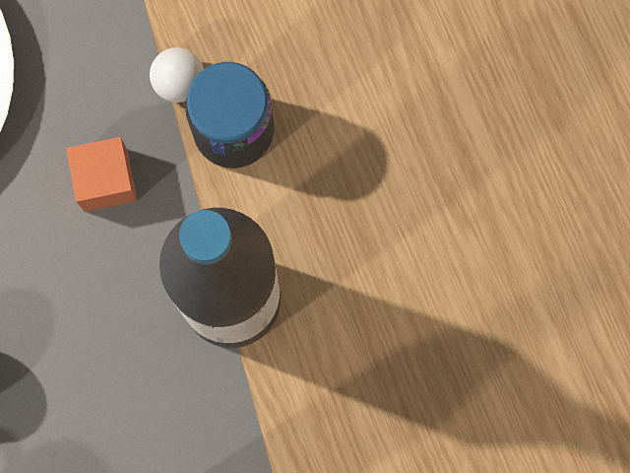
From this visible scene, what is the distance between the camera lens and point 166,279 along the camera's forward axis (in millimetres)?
1022

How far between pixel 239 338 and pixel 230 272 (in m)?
0.173

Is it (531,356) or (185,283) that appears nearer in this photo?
(185,283)

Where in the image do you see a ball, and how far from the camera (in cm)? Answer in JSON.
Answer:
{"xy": [174, 73], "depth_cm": 120.2}

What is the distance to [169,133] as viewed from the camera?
4.061ft

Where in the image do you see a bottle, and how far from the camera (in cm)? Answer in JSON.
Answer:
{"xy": [221, 276], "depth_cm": 98.1}

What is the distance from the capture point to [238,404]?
120.2 centimetres

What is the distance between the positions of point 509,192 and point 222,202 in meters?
0.226

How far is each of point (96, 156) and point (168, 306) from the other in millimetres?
129

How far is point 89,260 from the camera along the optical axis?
4.006ft

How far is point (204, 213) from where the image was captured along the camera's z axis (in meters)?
0.921

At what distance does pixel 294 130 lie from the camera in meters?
1.238

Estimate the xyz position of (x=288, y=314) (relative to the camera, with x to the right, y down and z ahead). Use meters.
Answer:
(-0.020, 0.061, 1.214)

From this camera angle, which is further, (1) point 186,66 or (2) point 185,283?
(1) point 186,66

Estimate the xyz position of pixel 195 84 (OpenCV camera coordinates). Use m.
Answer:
(-0.088, -0.112, 1.147)

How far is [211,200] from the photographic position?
1229 mm

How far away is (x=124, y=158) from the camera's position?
1191 mm

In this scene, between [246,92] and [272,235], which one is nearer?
[246,92]

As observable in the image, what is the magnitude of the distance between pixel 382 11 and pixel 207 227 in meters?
0.396
